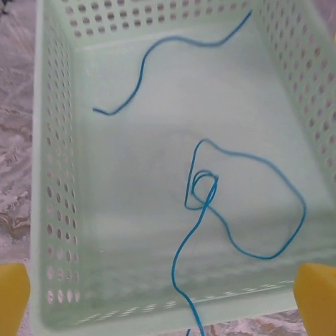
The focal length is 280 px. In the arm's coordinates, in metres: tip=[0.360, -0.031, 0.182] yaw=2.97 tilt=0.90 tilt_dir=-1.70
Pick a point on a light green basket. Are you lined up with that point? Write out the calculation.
Light green basket: at (60, 216)
Going straight down, the gripper lands at: (172, 299)
Gap right in the image ~ -0.087 m
Gap up in the image ~ 0.059 m
Image right, in the arm's axes = (cos(yaw), sin(yaw)) = (cos(2.97), sin(2.97)) = (-0.985, 0.171)
Image up, in the arm's axes = (-sin(yaw), cos(yaw)) = (-0.171, -0.985)
Move = gap right * image right + gap up * image up = -0.087 * (-0.985, 0.171) + 0.059 * (-0.171, -0.985) = (0.076, -0.073) m
Goal = tip + move = (0.360, -0.031) + (0.076, -0.073) = (0.436, -0.104) m
Distance to move = sqrt(0.076**2 + (-0.073)**2) = 0.105 m
Lined up (within 0.02 m)? 0.105 >= 0.02, so no
